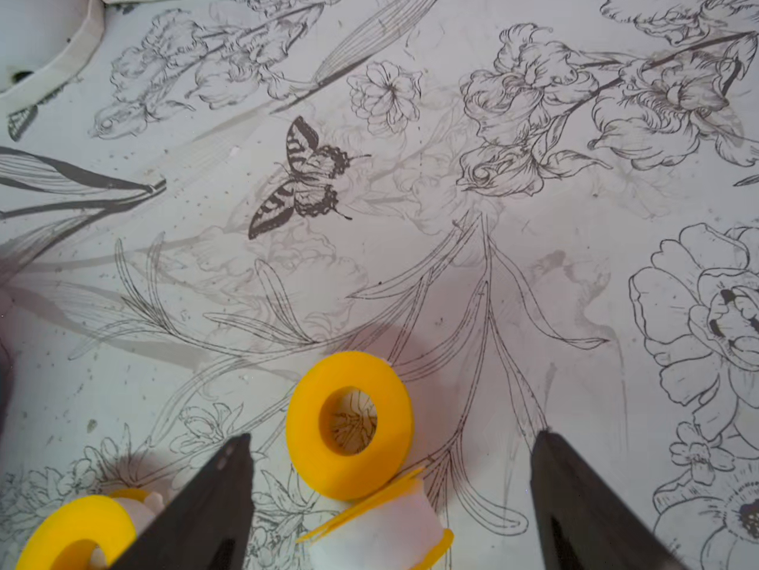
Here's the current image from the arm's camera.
For alignment with the tape @ (345, 476), how should the TCP move across and up or down in its own frame in centimeters? Round it.
2 cm to the left, 8 cm down
In gripper-forward terms, how far away is the tape @ (345, 476) from the tips in centimeters? Round it.
5 cm
